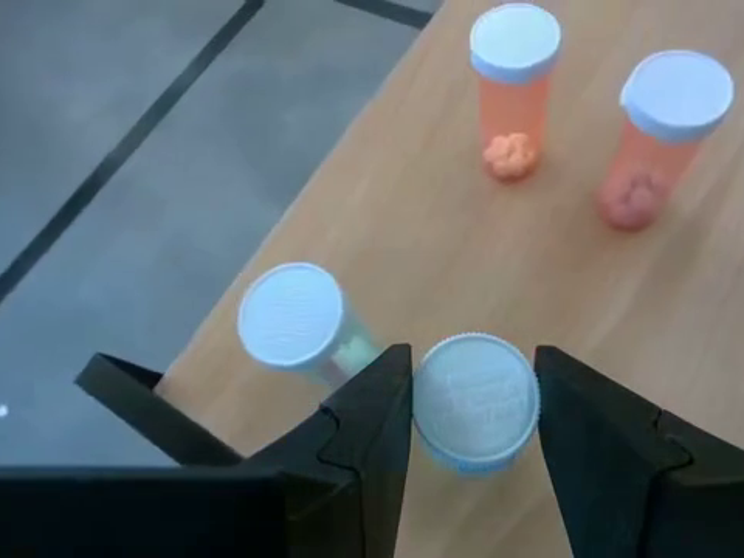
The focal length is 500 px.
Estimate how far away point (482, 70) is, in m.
0.149
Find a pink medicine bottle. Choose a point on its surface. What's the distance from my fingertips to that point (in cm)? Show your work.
Where the fingertips would meet: at (482, 371), depth ~ 11.0 cm
Pink medicine bottle: at (678, 92), depth ~ 13.2 cm
Forward = object depth - fingertip depth = 13.2 - 11.0 = 2.2 cm
Right of the fingertips ~ 5.4 cm
Down from the fingertips ~ -7.0 cm
Distance = sqrt(forward**2 + right**2 + down**2) = sqrt(2.2**2 + 5.4**2 + (-7.0)**2) = 9.1 cm
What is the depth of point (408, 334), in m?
0.179
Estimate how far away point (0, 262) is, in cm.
142.6
